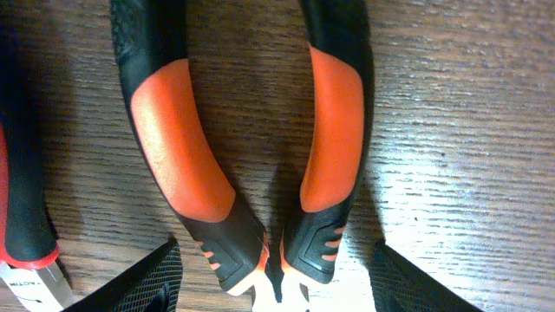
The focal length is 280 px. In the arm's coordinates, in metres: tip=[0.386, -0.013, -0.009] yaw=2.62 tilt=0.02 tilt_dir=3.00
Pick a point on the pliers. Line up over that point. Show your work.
Pliers: pixel (334, 130)
Where the gripper would land: (274, 258)
Gap right in the image ≈ 0.013 m
Gap up in the image ≈ 0.049 m
Image right, in the arm's axes = (cos(yaw), sin(yaw)) = (cos(2.62), sin(2.62)) = (-0.867, 0.498)
Image up, in the arm's axes = (-sin(yaw), cos(yaw)) = (-0.498, -0.867)
Move = gap right · image right + gap up · image up = 0.013 · (-0.867, 0.498) + 0.049 · (-0.498, -0.867) = (-0.036, -0.036) m
Goal = tip + move = (0.386, -0.013) + (-0.036, -0.036) = (0.350, -0.049) m
Length of the move = √((-0.036)² + (-0.036)²) = 0.051 m
Already lined up (within 0.02 m)? 0.051 ≥ 0.02, so no
